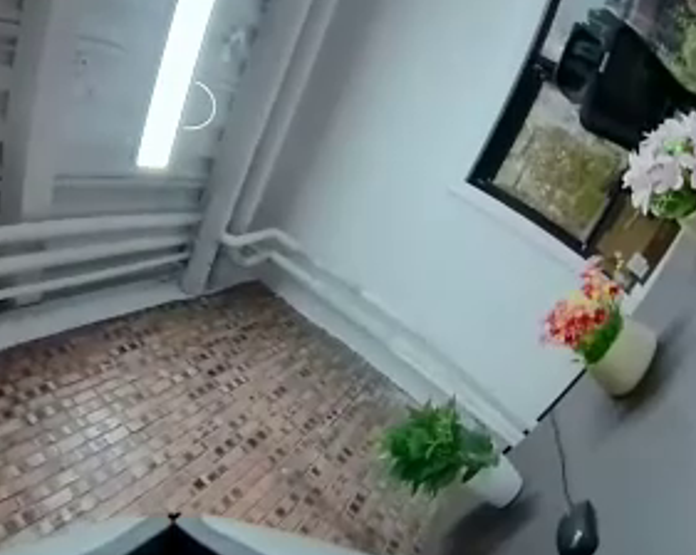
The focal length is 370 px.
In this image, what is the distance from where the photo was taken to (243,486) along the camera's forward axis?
1384 millimetres

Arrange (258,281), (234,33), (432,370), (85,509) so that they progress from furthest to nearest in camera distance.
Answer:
1. (258,281)
2. (432,370)
3. (234,33)
4. (85,509)

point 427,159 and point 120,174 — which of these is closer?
point 120,174

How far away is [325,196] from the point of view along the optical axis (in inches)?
111.05

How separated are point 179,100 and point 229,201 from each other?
86.2 cm

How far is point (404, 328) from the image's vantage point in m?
2.554

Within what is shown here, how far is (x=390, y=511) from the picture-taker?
1743 millimetres

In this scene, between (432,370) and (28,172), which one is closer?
(28,172)

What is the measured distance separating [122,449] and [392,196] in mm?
2250

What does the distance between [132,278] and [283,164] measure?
1.437 meters

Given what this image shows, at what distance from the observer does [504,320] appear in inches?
100.09

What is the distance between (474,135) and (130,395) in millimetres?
2489

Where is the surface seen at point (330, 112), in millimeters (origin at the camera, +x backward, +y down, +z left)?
(-2713, -1171, 71)

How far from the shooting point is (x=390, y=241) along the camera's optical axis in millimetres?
2717

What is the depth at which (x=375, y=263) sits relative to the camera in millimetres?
2770

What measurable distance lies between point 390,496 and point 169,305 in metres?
1.710

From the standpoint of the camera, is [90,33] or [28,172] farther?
[90,33]

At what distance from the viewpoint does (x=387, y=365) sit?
286.8 centimetres

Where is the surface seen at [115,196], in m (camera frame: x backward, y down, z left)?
(-2.089, -0.575, 1.437)

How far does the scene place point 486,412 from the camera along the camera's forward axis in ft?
8.003

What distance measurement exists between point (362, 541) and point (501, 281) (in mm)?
1741

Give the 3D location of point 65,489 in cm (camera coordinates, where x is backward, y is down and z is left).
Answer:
(-89.9, 73.9, 91.4)

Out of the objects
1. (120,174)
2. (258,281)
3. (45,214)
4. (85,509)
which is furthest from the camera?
(258,281)
